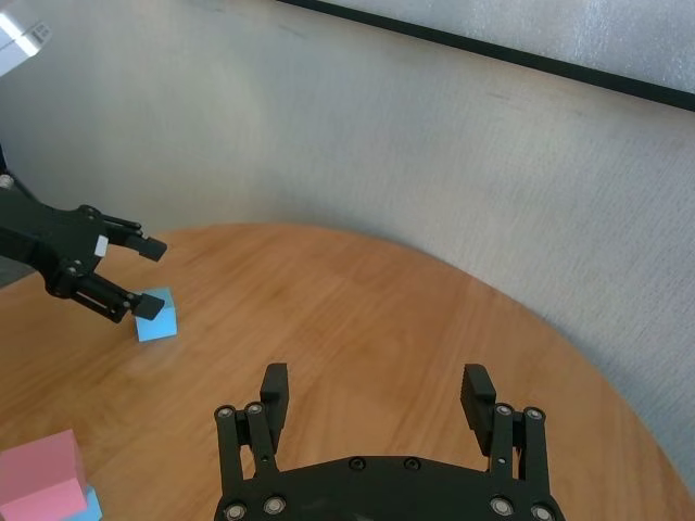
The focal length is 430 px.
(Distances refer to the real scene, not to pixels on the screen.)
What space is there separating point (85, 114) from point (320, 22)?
0.926 meters

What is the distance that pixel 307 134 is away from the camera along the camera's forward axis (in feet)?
2.072

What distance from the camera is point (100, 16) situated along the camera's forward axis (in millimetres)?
922

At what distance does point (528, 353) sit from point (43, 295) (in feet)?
1.507

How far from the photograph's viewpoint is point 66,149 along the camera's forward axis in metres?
1.361

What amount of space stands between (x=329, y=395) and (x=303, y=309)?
10.6 centimetres

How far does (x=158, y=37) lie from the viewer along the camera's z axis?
0.798 m

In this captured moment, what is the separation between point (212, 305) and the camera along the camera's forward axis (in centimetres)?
40.8

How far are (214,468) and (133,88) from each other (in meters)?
0.918

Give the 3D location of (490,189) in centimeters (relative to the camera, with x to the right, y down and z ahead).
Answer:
(15.9, -8.2, 47.6)

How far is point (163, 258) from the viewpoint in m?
0.456

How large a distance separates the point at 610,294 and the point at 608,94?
7.53 inches

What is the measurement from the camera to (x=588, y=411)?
371mm

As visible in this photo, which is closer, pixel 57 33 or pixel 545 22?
pixel 545 22

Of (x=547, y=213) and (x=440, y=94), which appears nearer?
(x=547, y=213)

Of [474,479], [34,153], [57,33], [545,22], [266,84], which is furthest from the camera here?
[34,153]

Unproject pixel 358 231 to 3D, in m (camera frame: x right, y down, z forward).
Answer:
(0.017, -0.046, 0.630)

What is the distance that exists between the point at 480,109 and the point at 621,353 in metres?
0.294

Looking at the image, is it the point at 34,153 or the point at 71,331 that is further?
the point at 34,153

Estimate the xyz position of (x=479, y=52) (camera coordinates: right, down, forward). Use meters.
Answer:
(0.129, -0.205, 0.415)

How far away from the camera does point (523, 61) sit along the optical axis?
1.289ft

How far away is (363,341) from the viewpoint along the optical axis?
402mm

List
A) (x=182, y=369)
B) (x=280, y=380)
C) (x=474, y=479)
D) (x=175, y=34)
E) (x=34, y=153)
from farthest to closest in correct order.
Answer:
1. (x=34, y=153)
2. (x=175, y=34)
3. (x=182, y=369)
4. (x=280, y=380)
5. (x=474, y=479)
